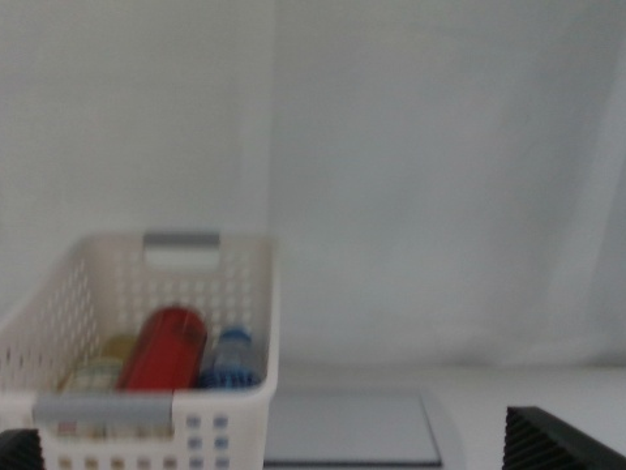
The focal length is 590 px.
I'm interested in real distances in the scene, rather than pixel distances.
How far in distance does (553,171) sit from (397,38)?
178mm

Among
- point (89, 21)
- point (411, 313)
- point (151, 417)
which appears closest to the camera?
point (151, 417)

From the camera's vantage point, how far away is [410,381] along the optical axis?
0.56 meters

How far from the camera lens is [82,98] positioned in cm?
47.0

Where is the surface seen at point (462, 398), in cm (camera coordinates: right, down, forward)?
(13.6, 14.9, 53.9)

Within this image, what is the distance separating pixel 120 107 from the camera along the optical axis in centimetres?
47.0

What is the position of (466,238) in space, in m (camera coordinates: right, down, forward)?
(0.138, 0.003, 0.536)

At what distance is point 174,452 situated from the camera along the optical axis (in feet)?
1.06

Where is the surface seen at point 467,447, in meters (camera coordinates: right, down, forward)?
(0.126, 0.173, 0.484)

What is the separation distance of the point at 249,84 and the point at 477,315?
11.94 inches

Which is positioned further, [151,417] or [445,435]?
[445,435]

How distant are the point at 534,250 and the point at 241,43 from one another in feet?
1.02

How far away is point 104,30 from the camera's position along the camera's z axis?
44.7cm

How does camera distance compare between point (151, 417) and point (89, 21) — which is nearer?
point (151, 417)

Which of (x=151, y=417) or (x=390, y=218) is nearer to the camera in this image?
(x=151, y=417)

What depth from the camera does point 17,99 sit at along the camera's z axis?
18.57 inches

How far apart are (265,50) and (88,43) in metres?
0.14

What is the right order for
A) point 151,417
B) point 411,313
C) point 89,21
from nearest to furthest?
point 151,417 → point 89,21 → point 411,313

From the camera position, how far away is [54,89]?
1.533ft

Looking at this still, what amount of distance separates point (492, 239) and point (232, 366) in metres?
0.26

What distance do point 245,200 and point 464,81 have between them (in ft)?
0.67

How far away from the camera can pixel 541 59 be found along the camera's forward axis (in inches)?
18.43

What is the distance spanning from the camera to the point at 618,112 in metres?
0.48
